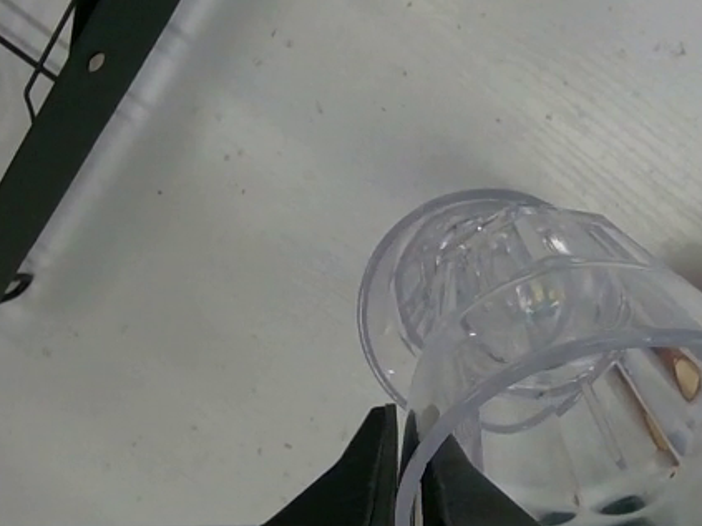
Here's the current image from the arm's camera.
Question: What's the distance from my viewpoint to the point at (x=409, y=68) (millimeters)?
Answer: 280 millimeters

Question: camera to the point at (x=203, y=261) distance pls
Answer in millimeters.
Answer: 320 millimeters

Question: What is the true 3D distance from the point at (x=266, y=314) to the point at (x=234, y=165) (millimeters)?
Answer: 72 millimeters

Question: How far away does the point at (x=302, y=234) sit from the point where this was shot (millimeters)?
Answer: 307 millimeters

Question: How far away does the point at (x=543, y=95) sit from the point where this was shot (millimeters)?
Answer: 271 millimeters

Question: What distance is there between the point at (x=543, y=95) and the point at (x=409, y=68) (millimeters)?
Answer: 58 millimeters

